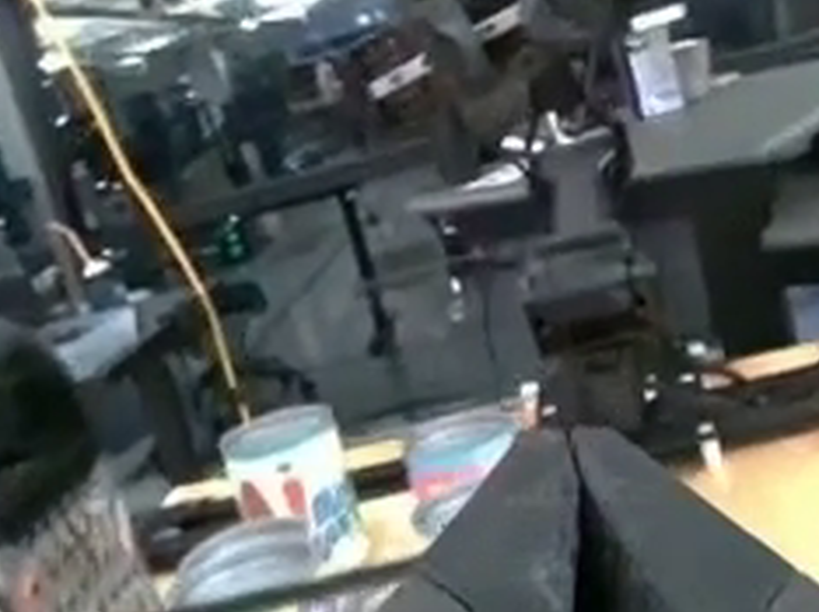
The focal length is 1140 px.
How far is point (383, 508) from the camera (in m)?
0.702
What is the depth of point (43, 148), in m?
3.585
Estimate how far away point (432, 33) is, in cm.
62.7
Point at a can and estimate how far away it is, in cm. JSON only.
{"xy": [285, 449], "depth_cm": 60.8}
